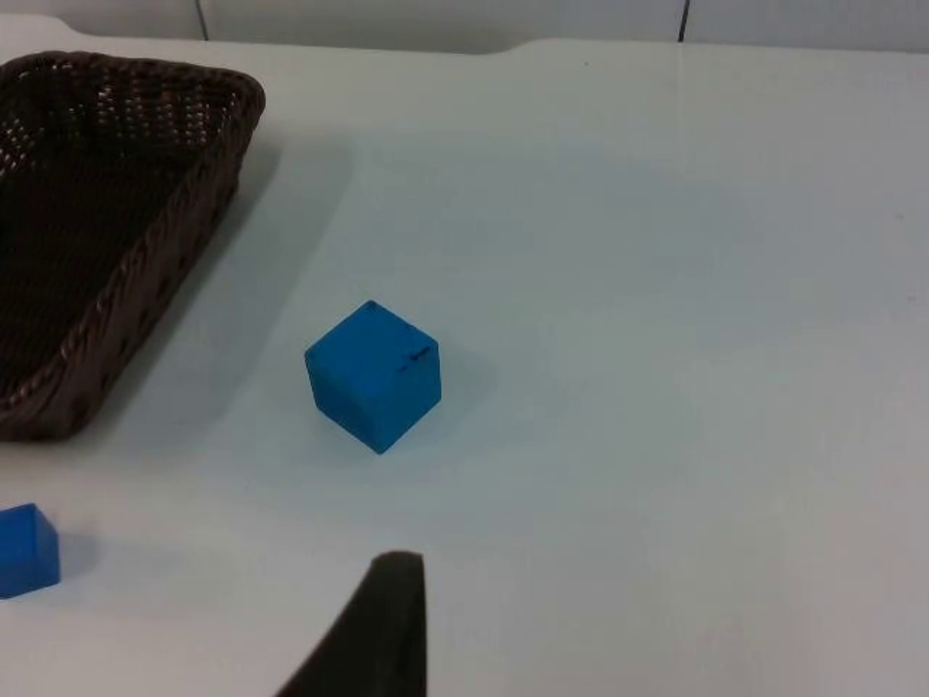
What would you say the width of the big blue cube is? Roughly is fine. Don't use digits.

seven centimetres

Checking: how far is the big blue cube from my camera right now? Roughly is fine. Don't use digits.

forty-four centimetres

